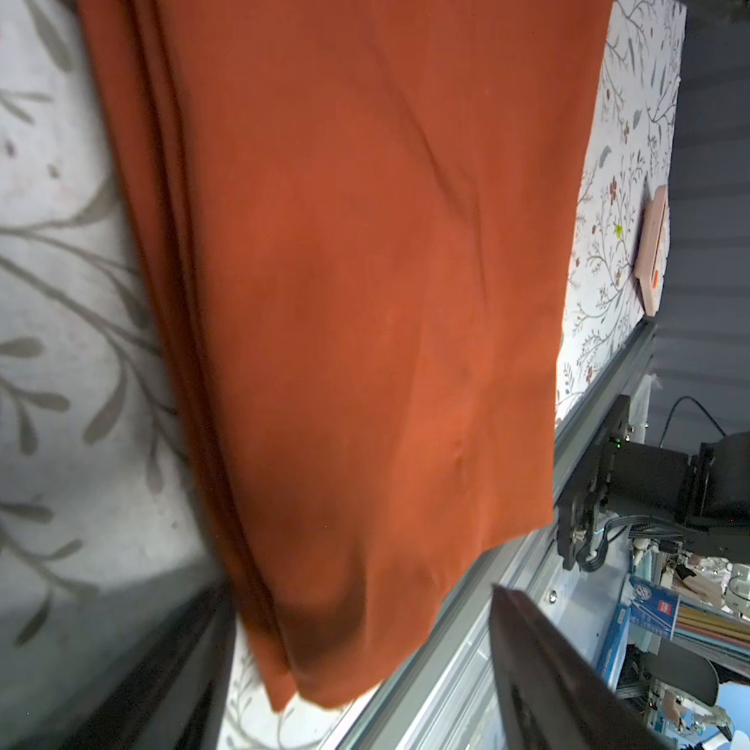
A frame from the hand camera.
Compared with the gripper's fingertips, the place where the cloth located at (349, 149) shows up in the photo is higher.
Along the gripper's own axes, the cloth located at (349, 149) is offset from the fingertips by 1 mm left, 87 mm up and 45 mm forward.
